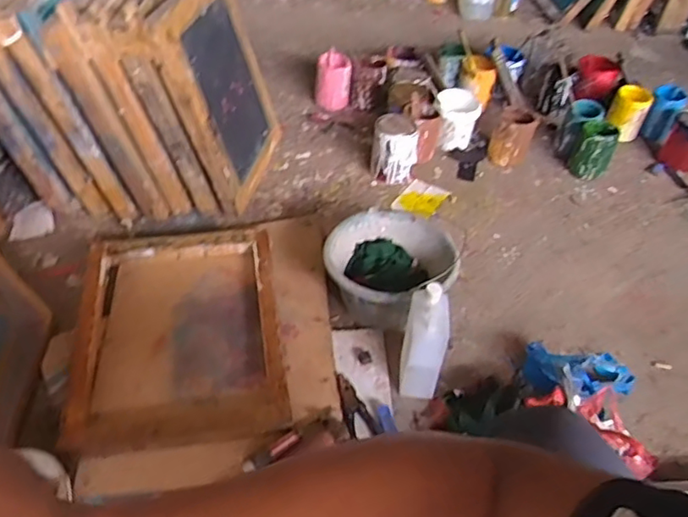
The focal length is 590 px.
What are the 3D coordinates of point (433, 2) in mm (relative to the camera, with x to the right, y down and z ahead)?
(324, -924, 2131)

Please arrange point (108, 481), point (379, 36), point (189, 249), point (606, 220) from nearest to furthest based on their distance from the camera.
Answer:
point (108, 481), point (189, 249), point (606, 220), point (379, 36)

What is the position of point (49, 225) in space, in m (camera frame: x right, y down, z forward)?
(-0.634, -0.070, 1.284)

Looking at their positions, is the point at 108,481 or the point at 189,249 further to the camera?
the point at 189,249

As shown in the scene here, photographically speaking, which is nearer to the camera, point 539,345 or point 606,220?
point 539,345

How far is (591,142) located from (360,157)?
568 mm

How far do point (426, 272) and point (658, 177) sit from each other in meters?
0.747

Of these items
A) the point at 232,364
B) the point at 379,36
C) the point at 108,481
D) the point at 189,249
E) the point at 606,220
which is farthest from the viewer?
the point at 379,36

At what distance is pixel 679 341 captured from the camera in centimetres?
113.6

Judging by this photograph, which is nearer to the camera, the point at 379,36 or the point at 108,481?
the point at 108,481

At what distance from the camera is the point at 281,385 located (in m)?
0.992

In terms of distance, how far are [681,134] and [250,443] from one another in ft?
4.278

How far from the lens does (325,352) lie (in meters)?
1.088

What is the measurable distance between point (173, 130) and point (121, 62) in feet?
0.524

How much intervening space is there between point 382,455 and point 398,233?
852mm

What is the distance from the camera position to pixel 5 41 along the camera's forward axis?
1030mm

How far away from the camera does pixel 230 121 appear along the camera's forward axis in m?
1.284

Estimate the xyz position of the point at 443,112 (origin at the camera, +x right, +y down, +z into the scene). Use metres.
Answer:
(0.257, -0.378, 1.529)

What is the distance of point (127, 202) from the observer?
1284 millimetres

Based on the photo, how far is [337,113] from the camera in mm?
1638

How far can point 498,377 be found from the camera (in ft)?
3.474

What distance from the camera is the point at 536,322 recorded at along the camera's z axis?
1.182 metres

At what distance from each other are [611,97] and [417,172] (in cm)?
63.1
